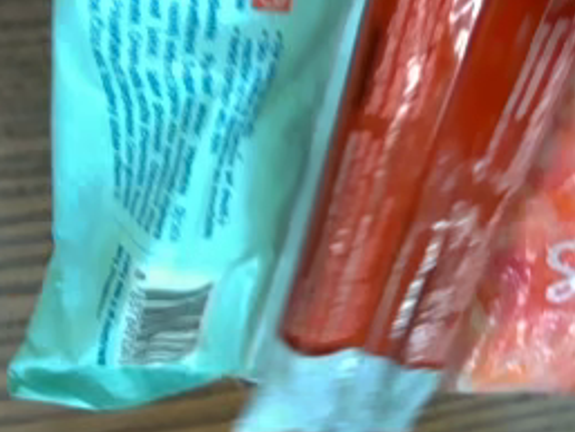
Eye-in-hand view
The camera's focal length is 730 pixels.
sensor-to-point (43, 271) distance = 5.6 in
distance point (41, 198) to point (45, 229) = 0.3 in
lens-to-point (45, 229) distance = 5.4 in
